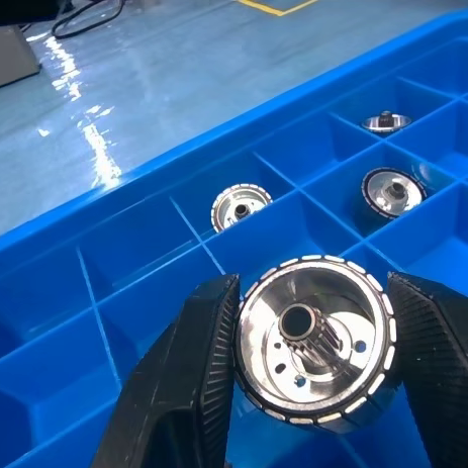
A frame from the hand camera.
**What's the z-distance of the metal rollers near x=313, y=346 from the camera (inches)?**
About 3.4 in

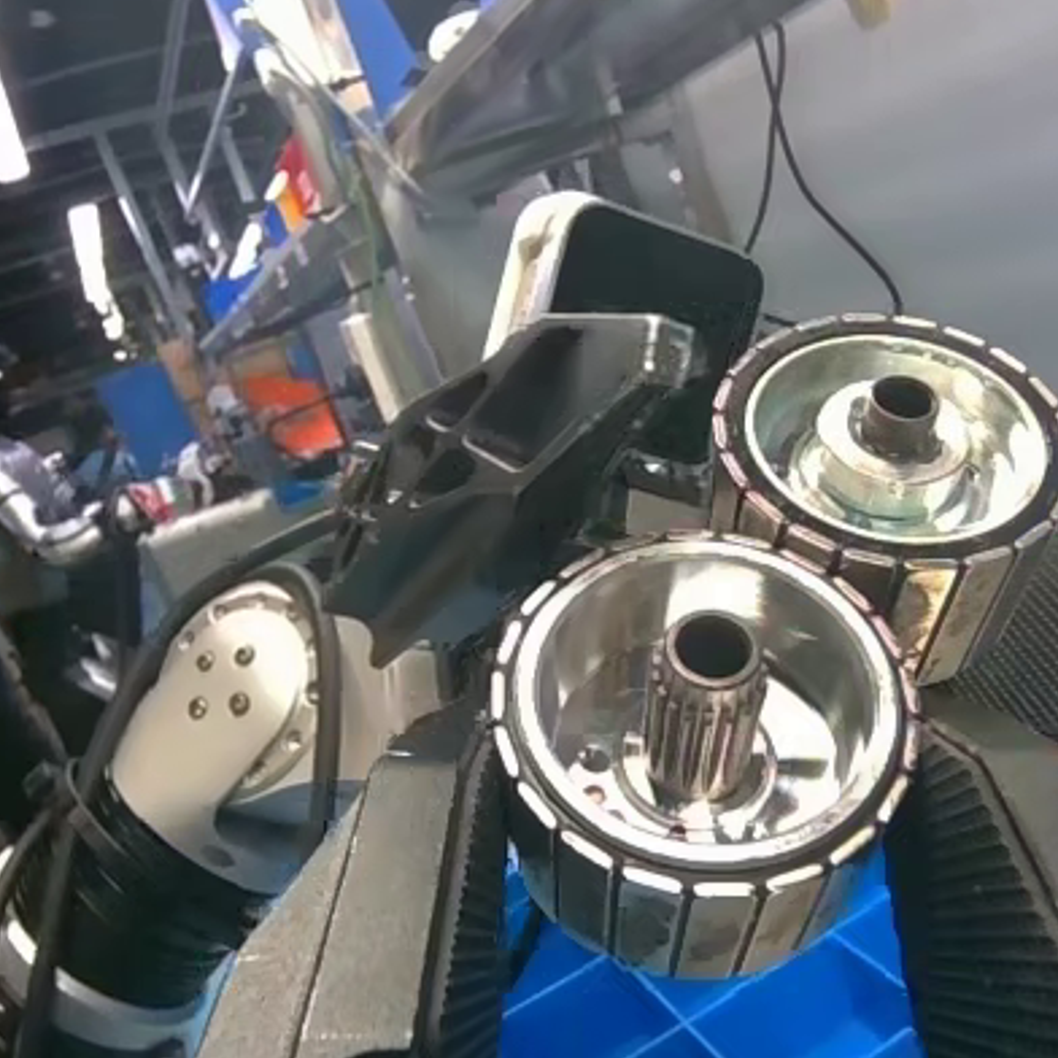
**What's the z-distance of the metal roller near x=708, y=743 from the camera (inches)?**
About 3.2 in

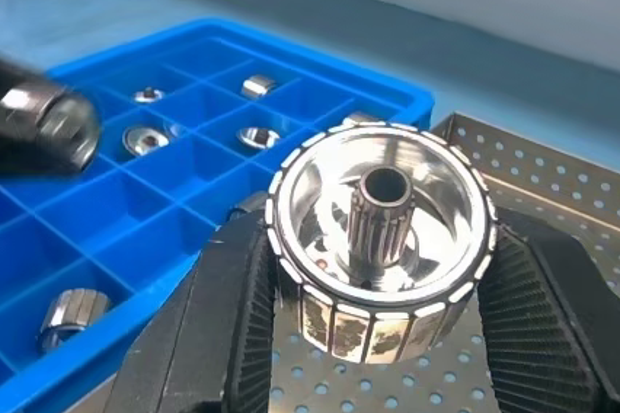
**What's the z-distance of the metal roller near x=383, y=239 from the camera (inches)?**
About 3.3 in

